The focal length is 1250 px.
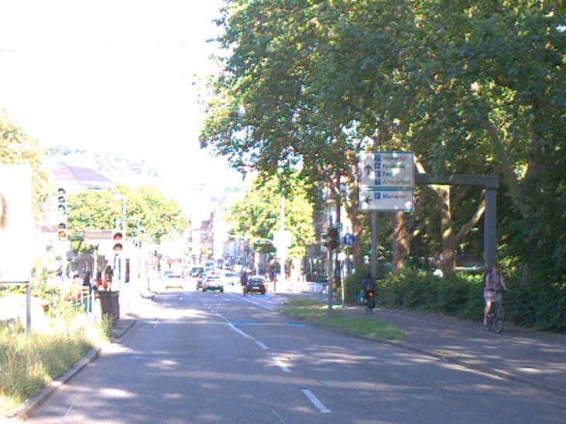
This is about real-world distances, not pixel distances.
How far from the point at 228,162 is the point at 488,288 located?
30.9 m

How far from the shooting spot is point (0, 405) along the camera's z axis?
1257 centimetres

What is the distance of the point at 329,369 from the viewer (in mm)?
20911

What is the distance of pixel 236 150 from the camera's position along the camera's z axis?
64.9m

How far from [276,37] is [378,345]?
68.3ft

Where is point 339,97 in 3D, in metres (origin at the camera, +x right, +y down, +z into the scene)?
(1.43, -2.79, 32.21)

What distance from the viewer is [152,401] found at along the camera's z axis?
15223 millimetres

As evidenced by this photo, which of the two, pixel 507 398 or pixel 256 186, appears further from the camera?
pixel 256 186

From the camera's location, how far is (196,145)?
6540 centimetres

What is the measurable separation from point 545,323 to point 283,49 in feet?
59.6

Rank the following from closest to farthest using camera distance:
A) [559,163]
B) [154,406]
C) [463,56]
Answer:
[154,406]
[463,56]
[559,163]

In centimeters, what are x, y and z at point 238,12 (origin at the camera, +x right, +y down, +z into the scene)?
(-171, -733, 4853)

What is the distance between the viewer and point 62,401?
15063 millimetres

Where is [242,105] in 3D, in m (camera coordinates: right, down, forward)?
(-1.94, -4.85, 60.15)

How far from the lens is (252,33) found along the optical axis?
49.0 meters

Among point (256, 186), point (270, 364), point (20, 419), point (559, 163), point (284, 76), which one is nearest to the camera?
point (20, 419)

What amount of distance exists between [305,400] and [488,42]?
1468cm

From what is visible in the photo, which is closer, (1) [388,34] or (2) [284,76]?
(1) [388,34]

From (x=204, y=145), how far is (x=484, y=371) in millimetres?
45166

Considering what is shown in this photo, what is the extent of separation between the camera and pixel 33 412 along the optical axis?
13.6 meters

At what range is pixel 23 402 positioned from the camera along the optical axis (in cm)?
1390

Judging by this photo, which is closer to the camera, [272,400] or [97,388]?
[272,400]

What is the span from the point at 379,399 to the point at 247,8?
107ft
